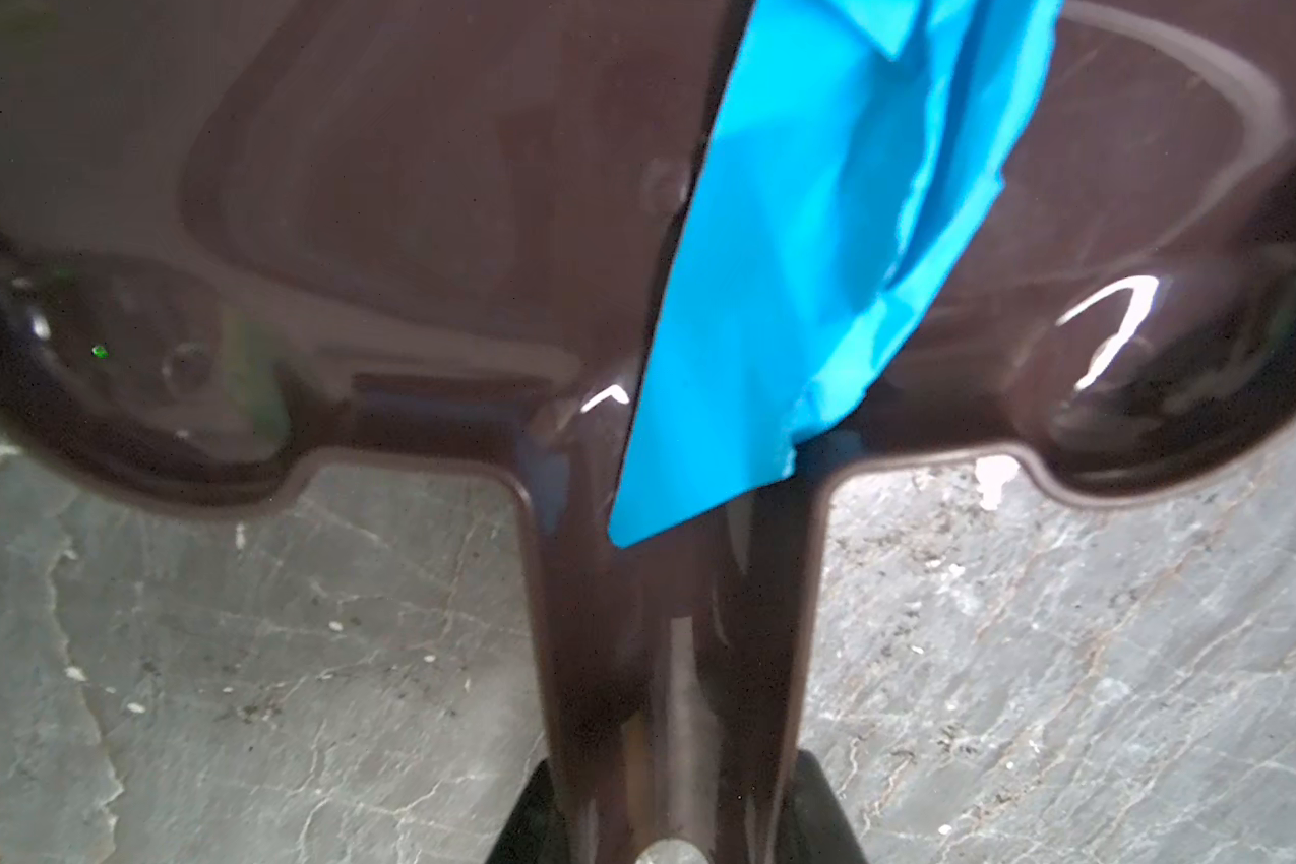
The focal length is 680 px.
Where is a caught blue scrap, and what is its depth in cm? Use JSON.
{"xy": [852, 152], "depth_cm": 6.4}
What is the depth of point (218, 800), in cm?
12.0
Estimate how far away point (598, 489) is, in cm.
8.4
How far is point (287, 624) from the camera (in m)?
0.104
